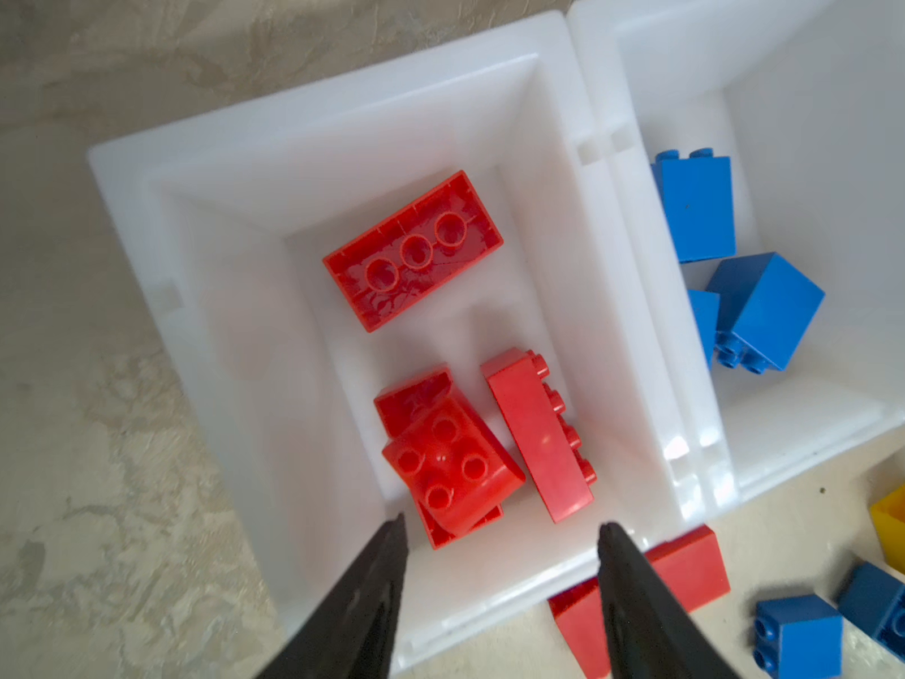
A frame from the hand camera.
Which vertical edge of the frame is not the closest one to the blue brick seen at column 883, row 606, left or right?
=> left
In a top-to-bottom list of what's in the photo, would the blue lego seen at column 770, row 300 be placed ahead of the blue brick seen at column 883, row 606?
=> yes
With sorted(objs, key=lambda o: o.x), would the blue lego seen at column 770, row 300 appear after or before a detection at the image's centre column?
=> after
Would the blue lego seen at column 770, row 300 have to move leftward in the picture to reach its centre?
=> yes
